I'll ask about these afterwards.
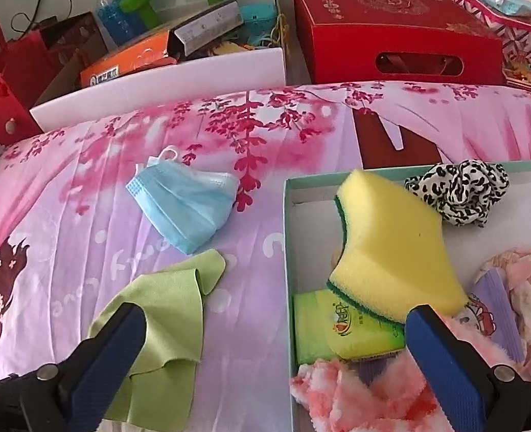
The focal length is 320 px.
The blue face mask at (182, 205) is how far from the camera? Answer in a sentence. From where the picture was taken, the blue face mask at (182, 205) is about 22.9cm away.
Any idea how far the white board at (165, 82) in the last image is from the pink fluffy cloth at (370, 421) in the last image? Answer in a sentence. Measured in 3D, the distance from the white board at (165, 82) in the last image to the pink fluffy cloth at (370, 421) in the last image is 40.6cm.
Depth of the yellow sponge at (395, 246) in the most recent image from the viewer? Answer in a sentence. Looking through the camera, the yellow sponge at (395, 246) in the most recent image is about 14.6cm away.
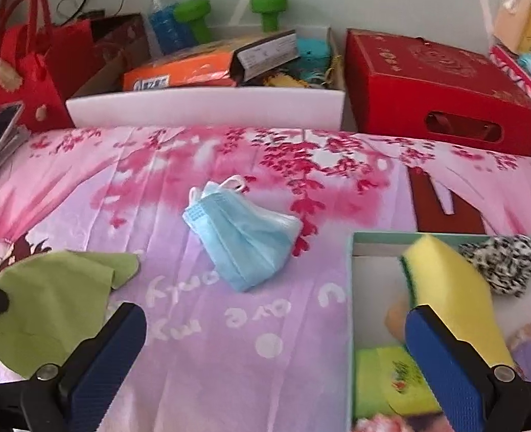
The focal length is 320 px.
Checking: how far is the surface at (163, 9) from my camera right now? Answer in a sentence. From the viewpoint of this photo, the surface at (163, 9) is 49.7cm away.
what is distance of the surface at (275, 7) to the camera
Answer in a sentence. The distance from the camera to the surface at (275, 7) is 48.3cm.
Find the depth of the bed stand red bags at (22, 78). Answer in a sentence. The depth at the bed stand red bags at (22, 78) is 37.8cm.
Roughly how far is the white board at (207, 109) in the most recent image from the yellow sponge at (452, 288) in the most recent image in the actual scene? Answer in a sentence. The white board at (207, 109) in the most recent image and the yellow sponge at (452, 288) in the most recent image sit about 34.1cm from each other.
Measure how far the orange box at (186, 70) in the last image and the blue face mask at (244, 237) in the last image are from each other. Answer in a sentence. Measured point to point, the orange box at (186, 70) in the last image and the blue face mask at (244, 237) in the last image are 27.3cm apart.
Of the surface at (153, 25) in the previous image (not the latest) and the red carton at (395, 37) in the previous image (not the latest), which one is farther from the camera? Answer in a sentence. Of the pair the red carton at (395, 37) in the previous image (not the latest) and the surface at (153, 25) in the previous image (not the latest), the one farther out is the surface at (153, 25) in the previous image (not the latest).
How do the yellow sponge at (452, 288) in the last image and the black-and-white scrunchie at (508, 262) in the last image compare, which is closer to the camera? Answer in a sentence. Between the yellow sponge at (452, 288) in the last image and the black-and-white scrunchie at (508, 262) in the last image, the lens is nearest to the yellow sponge.
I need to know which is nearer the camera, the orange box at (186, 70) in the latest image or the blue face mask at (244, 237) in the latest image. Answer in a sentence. Of the blue face mask at (244, 237) in the latest image and the orange box at (186, 70) in the latest image, the one nearer the lens is the blue face mask.
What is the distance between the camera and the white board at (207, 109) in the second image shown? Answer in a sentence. The white board at (207, 109) in the second image shown has a depth from the camera of 38.1cm.
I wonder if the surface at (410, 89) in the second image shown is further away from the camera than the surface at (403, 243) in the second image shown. Yes
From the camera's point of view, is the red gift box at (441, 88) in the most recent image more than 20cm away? Yes
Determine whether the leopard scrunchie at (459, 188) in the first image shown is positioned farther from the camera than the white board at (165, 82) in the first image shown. No
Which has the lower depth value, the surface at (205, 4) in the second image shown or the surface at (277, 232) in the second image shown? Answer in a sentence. Of the two, the surface at (205, 4) in the second image shown and the surface at (277, 232) in the second image shown, the one nearest the camera is the surface at (277, 232) in the second image shown.
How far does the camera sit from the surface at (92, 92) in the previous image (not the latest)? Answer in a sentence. The distance between the lens and the surface at (92, 92) in the previous image (not the latest) is 37.1cm.
